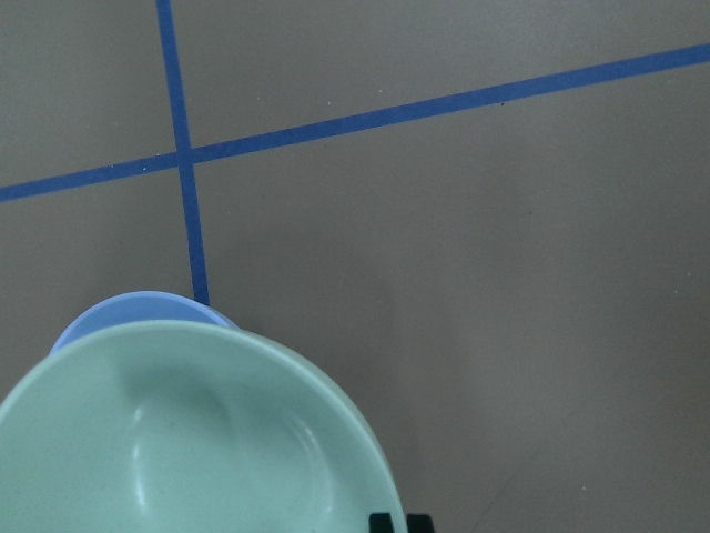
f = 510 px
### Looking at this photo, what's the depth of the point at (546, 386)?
0.287 metres

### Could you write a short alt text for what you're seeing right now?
A pale green bowl close to the camera partly hides a blue round item on a grey-brown surface with crossing lines.

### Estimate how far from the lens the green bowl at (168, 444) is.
0.201 metres

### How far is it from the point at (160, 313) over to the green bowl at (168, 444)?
0.100 metres

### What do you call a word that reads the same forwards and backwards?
A palindrome

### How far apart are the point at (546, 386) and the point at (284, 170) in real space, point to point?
0.200 metres

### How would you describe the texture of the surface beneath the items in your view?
It is a mostly plain, matte grey-brown surface with a fine grain and a few tiny dark specks.

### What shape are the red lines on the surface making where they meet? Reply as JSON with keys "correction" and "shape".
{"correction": "The lines are blue, not red.", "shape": "cross"}

